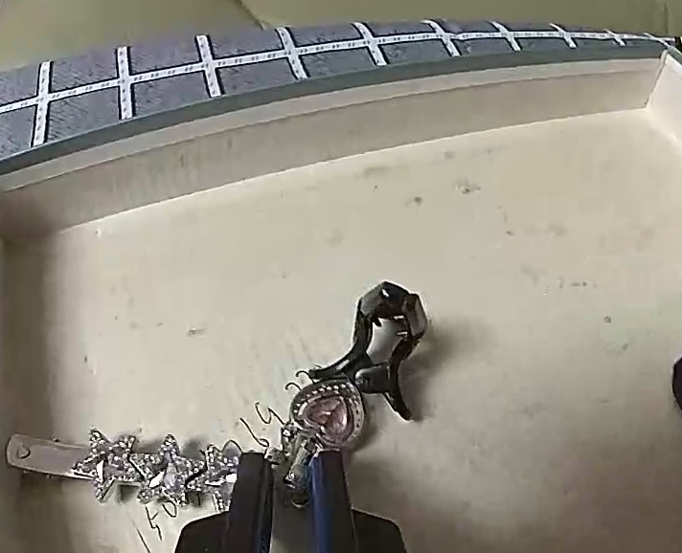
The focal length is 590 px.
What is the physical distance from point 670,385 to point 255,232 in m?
0.135

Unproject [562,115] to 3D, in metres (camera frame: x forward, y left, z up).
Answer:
(0.232, -0.094, 0.069)

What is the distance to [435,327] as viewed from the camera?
0.530ft

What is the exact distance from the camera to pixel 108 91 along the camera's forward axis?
24.1 cm

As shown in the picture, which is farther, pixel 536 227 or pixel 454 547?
pixel 536 227

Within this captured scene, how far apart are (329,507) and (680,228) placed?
176mm

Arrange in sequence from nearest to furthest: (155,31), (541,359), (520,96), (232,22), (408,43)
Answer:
1. (541,359)
2. (520,96)
3. (408,43)
4. (155,31)
5. (232,22)

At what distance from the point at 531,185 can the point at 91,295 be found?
0.153 meters

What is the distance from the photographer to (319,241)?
18.0cm

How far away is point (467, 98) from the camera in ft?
0.687

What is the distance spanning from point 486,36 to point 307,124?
152 mm

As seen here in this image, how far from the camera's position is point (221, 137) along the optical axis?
0.601 ft

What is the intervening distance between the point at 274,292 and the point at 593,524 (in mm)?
107

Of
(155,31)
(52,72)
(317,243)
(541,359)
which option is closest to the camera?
(541,359)

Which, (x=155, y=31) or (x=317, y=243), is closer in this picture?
(x=317, y=243)

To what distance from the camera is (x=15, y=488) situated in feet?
0.389

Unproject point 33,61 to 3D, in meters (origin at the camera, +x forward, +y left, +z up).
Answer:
(0.392, 0.234, 0.171)

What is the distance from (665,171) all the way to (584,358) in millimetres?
114

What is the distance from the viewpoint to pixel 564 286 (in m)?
0.174

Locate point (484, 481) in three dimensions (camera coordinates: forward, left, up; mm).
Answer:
(133, -35, -49)

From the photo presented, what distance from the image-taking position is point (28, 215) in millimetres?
170

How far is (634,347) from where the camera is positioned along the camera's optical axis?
16.1 cm
